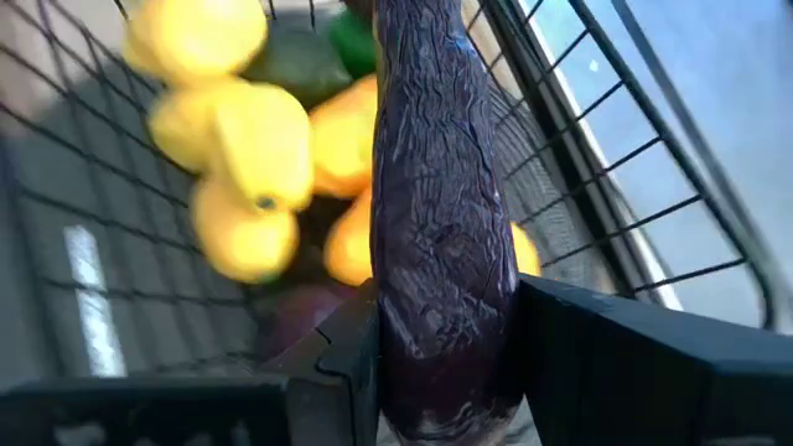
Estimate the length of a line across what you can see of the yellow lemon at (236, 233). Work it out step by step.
Physical size ≈ 5.5 cm
Endpoints: (190, 213), (290, 258)
Size in the image = sqrt((290 - 190)^2 + (258 - 213)^2) = 110 px
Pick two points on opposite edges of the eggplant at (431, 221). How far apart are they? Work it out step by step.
Physical size ≈ 3.1 cm
Endpoints: (372, 225), (507, 218)
Size in the image = sqrt((507 - 372)^2 + (225 - 218)^2) = 135 px
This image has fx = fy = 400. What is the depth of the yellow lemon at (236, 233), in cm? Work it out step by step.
Depth = focal length * physical size / size in the image = 400 * 5.5 / 110 = 20.0 cm
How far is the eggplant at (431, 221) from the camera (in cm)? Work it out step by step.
Depth = focal length * physical size / size in the image = 400 * 3.1 / 135 = 9.2 cm
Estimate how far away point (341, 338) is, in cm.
6.9
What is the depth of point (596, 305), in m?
0.07
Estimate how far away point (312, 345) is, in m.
0.07
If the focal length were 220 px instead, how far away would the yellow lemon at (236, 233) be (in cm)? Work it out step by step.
Depth = focal length * physical size / size in the image = 220 * 5.5 / 110 = 11.0 cm
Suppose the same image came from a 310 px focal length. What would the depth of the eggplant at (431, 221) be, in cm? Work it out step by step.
Depth = focal length * physical size / size in the image = 310 * 3.1 / 135 = 7.1 cm
